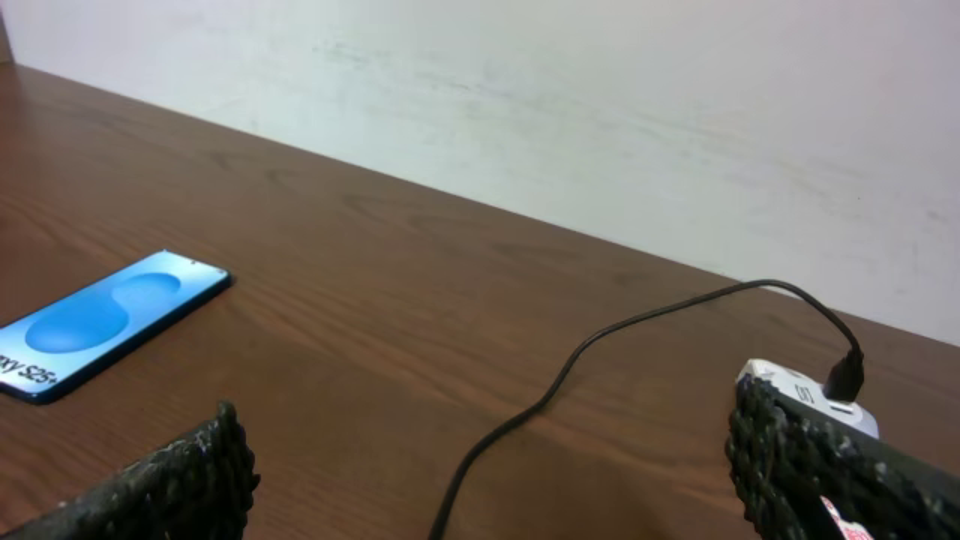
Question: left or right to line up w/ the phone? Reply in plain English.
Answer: From what I can see, left.

